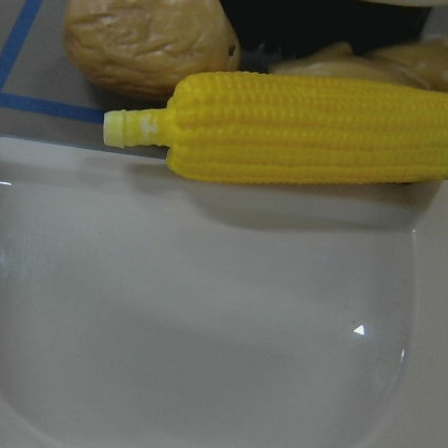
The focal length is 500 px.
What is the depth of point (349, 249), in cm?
23.5
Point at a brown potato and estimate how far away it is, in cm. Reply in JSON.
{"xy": [134, 47], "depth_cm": 23.3}
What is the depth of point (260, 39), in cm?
29.5
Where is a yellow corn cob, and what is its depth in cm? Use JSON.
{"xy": [229, 125], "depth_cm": 20.3}
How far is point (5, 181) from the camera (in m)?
0.24
